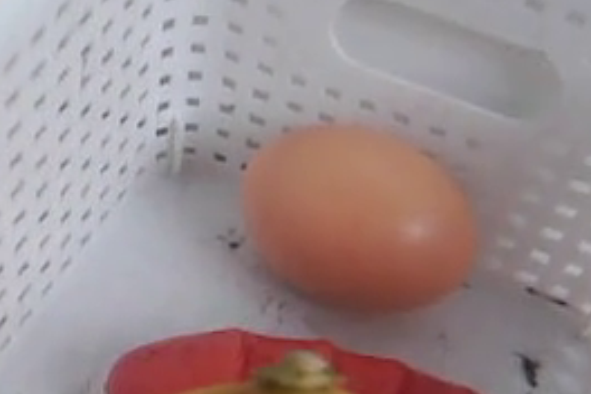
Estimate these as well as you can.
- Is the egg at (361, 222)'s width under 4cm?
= No
